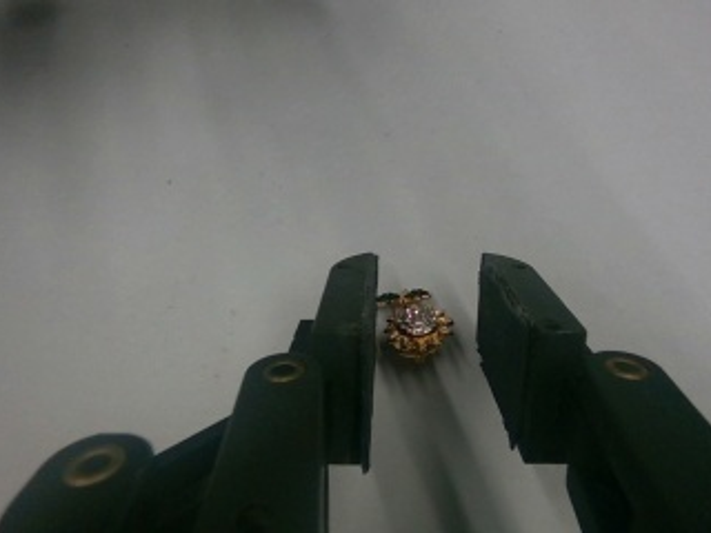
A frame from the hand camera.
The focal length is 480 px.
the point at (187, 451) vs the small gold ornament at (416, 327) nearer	The point at (187, 451)
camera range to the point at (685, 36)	16 centimetres
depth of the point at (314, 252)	13 centimetres
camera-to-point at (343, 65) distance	16 centimetres
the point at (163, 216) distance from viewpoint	14 centimetres
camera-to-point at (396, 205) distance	13 centimetres
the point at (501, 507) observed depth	9 centimetres
